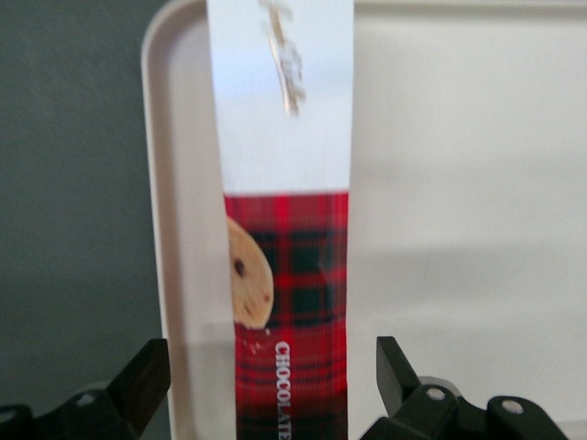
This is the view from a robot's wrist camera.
Compute the depth of the point at (526, 414) in camera coordinates. Reply in plain English.
That's 3.6 inches.
What depth would a depth sensor at the camera report for the point at (165, 310)? Reply in plain English.
I'd say 7.4 inches.
8 inches — is the red cookie box at (287, 229) closer than that to the camera?
Yes.
Estimate depth: the point at (455, 107). Reply in plain English.
It's roughly 7.7 inches from the lens.
